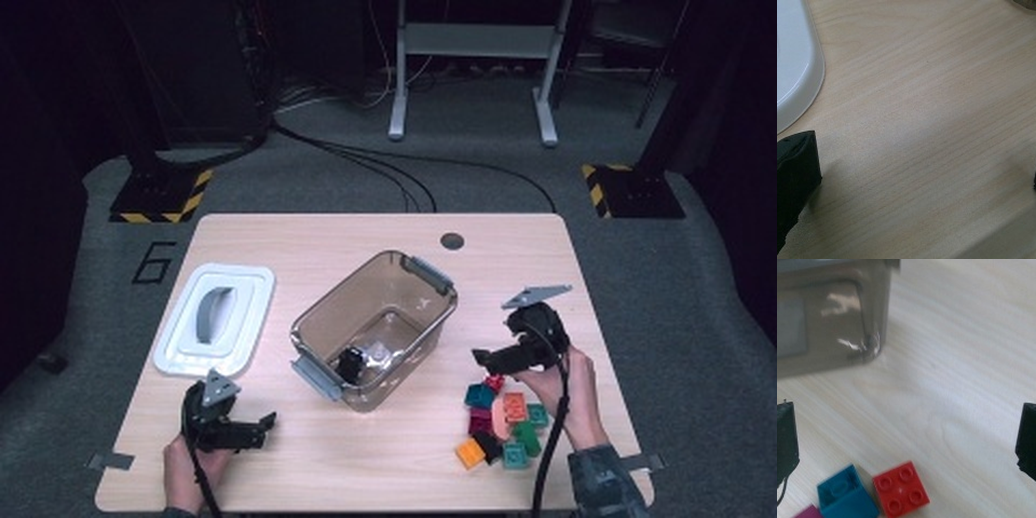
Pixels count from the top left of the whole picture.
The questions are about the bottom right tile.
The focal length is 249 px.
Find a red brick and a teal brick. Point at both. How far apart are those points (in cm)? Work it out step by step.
Red brick: pixel (902, 488), depth ≈ 17.5 cm
Teal brick: pixel (847, 501), depth ≈ 16.4 cm
Offset in the image plane ≈ 3.7 cm
Depth offset = 17.5 - 16.4 = 1.1 cm
Total distance = sqrt(offset in the image plane^2 + depth offset^2) = sqrt(3.7^2 + 1.1^2) = 3.9 cm
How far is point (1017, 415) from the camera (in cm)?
21.2
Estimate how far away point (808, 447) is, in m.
0.207
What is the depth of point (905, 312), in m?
0.259
